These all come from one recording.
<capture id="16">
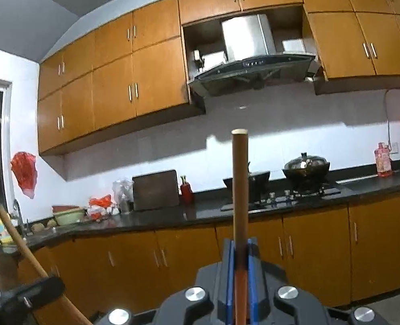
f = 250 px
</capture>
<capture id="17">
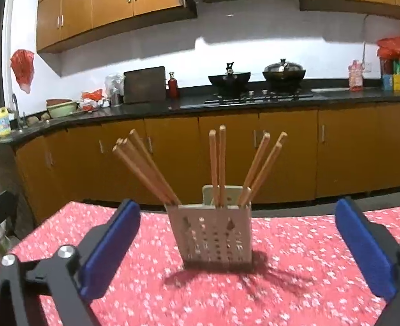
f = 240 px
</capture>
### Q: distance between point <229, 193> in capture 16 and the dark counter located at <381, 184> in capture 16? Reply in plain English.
The distance of point <229, 193> in capture 16 from the dark counter located at <381, 184> in capture 16 is about 113 cm.

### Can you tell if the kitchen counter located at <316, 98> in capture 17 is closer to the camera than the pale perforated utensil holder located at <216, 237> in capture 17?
no

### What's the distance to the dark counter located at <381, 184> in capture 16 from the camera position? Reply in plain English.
The range from the camera to the dark counter located at <381, 184> in capture 16 is 122 cm.

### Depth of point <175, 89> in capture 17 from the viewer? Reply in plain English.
The camera is separated from point <175, 89> in capture 17 by 199 cm.

